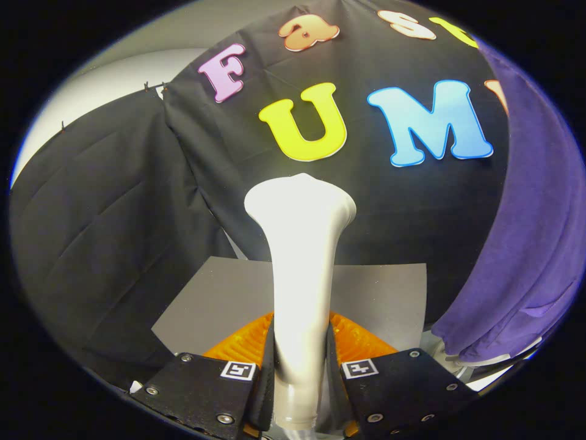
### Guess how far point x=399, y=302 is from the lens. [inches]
8.1 in

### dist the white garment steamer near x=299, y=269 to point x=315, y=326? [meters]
0.041 m

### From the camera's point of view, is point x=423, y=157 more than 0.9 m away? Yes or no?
no

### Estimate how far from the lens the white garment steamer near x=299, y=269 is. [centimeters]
11.6 cm

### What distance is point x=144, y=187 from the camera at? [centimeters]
72.8 cm

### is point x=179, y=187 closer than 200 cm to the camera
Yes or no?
yes

